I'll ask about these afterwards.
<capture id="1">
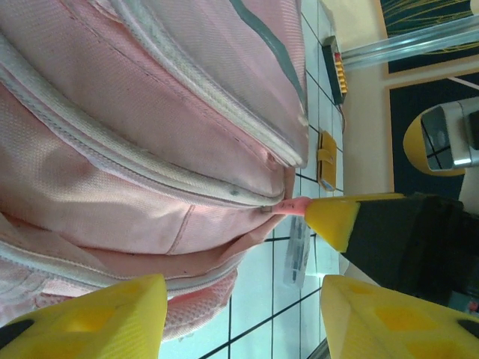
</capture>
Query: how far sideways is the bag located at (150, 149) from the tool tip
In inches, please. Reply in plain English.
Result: The arm's lateral step to align the jaws with the bag located at (150, 149) is 1.3 inches to the left.
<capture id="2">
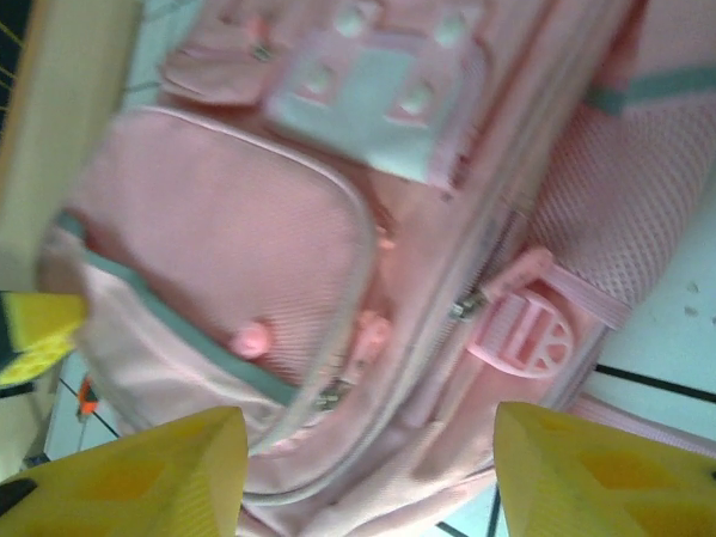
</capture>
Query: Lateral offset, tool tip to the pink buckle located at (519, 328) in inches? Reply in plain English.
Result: To line the gripper up with the pink buckle located at (519, 328), it needs to move 2.4 inches to the right.
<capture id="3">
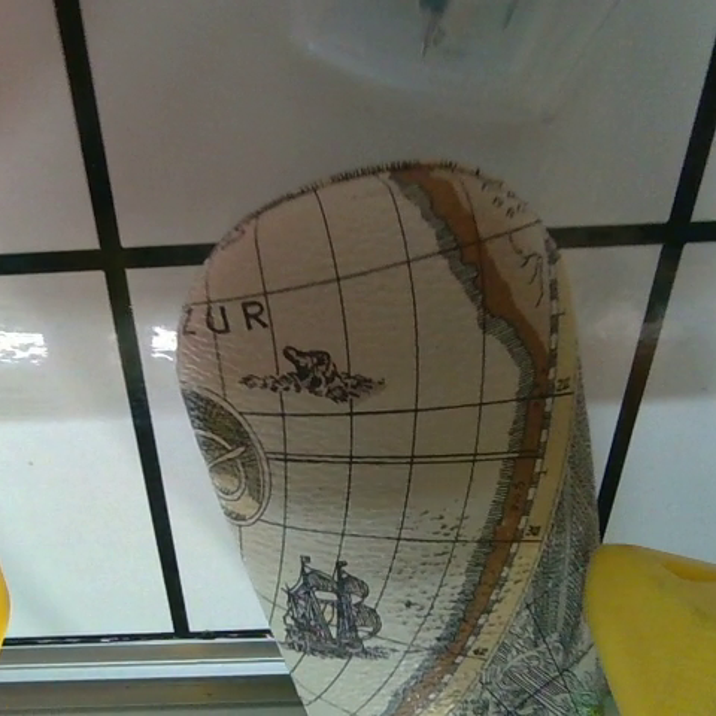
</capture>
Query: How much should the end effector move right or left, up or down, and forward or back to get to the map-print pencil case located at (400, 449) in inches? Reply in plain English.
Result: Seen from the gripper's frame, the fingertips reach the map-print pencil case located at (400, 449) by moving 0.6 inches to the right, 1.0 inches up and 0.0 inches forward.
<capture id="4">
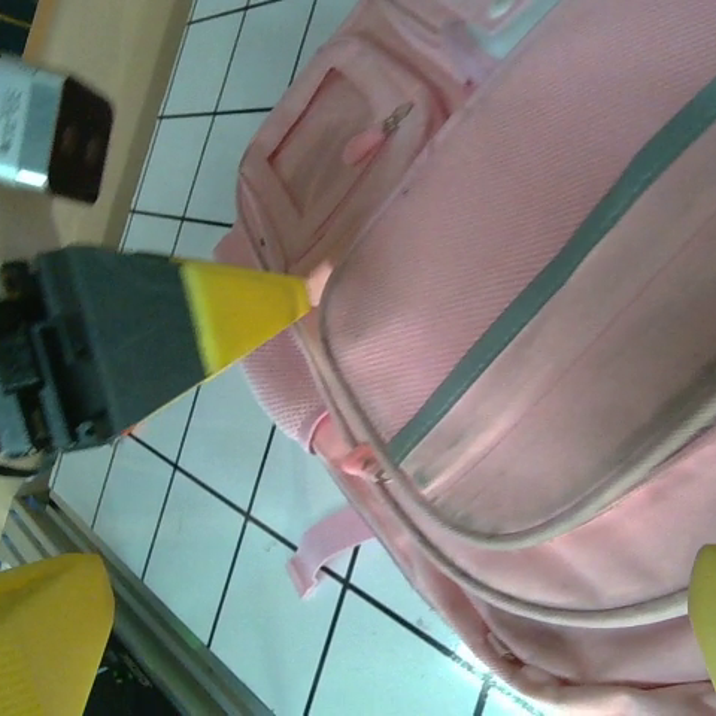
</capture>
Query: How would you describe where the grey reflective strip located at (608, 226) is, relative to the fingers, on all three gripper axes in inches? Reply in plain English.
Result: The gripper-frame move from the fingertips to the grey reflective strip located at (608, 226) is 2.3 inches to the right, 1.4 inches up and 3.5 inches forward.
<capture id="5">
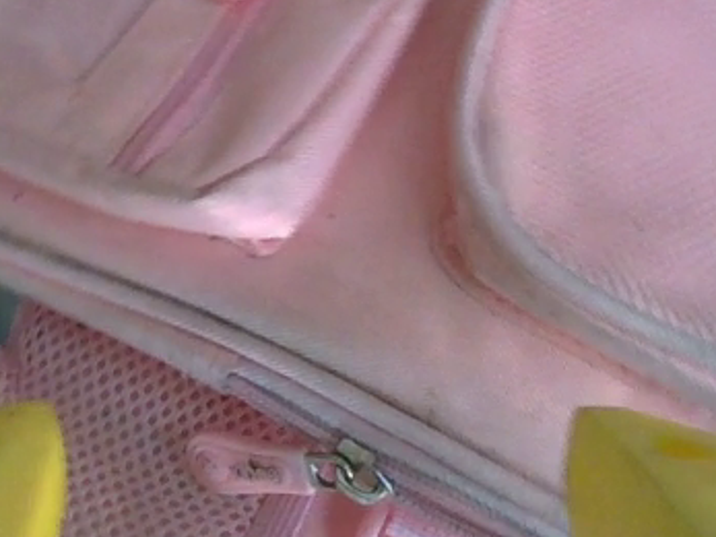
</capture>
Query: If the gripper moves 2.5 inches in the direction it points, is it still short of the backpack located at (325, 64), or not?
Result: Yes
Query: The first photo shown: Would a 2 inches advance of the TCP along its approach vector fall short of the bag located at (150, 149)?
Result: No
